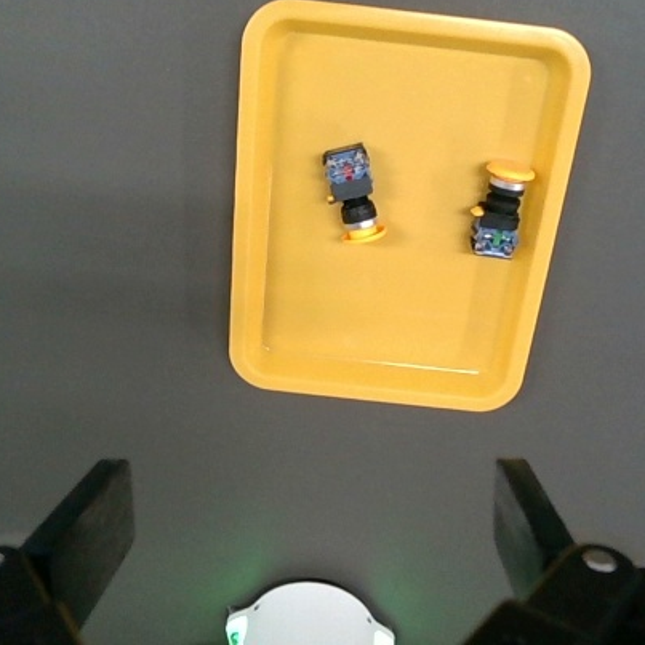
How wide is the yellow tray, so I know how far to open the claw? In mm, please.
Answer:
266 mm
